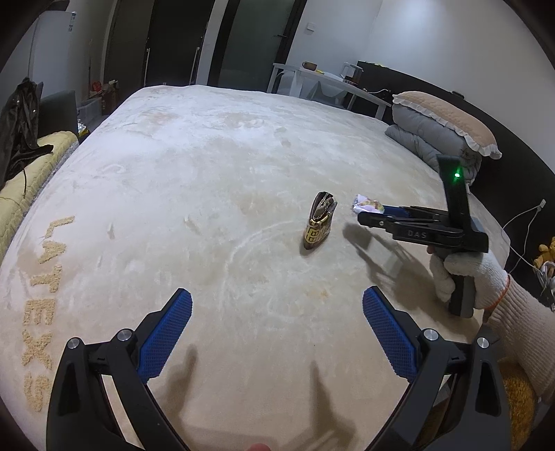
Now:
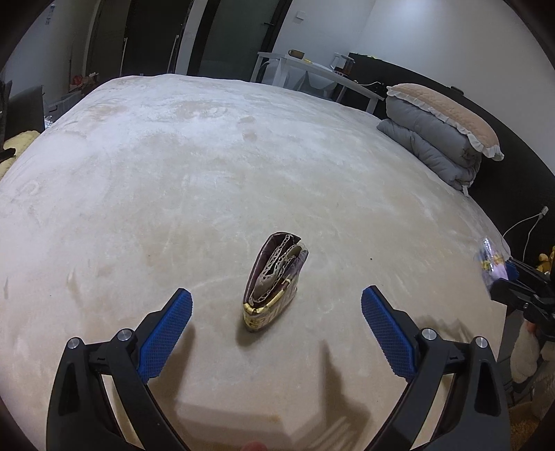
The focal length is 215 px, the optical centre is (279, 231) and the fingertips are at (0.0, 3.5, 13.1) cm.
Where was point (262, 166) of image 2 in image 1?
[298, 163]
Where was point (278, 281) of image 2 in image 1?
[325, 211]
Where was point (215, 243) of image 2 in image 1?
[281, 204]
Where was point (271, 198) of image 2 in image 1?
[308, 183]
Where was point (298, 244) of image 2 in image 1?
[332, 197]
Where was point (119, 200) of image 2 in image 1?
[210, 179]
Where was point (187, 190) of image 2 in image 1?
[255, 175]
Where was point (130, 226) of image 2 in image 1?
[224, 193]
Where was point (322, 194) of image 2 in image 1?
[340, 183]
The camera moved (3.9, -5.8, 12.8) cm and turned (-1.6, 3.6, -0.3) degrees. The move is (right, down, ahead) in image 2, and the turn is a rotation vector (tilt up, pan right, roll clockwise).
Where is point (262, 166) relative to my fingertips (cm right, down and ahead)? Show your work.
Same point in image 1: (298, 163)
Lens distortion: too large to triangulate
Estimated depth ≈ 29.8 cm
Right of the camera ≈ -2.5 cm
Down from the camera ≈ -9.5 cm
From the fingertips = (right, down, depth) - fingertips = (-2.5, -9.5, 29.8) - (0.0, 3.5, 13.1) = (-2.5, -13.0, 16.7) cm
Is that point where the fingertips would close? no
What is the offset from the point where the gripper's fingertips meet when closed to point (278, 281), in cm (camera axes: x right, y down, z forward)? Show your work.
Same point in image 1: (325, 211)
Lens distortion: small
With the camera's turn undone = (325, 211) rotated by (1.6, -3.6, 0.3) degrees = (311, 205)
Disparity in y = 205 - 281 = -76 px
Pixels from centre = 205 - 231 = -26 px
Depth = (focal length × move down - pixels from centre × move ahead) / disparity = (215 × (-5.8) - (-26) × 12.8) / (-76) = (-1247 - (-332.8)) / (-76) = -914.2 / (-76) = 12.0 cm
Right of the camera = (x - centre x) × depth / focal length = (278 - 279) × 12.0 / 215 = -0.1 cm
Down from the camera = (y - centre y) × depth / focal length = (281 - 231) × 12.0 / 215 = 2.8 cm
From the fingertips = (right, down, depth) - fingertips = (-0.1, 2.8, 12.0) - (0.0, 3.5, 13.1) = (-0.1, -0.7, -1.1) cm
Is that point where the fingertips would close? yes
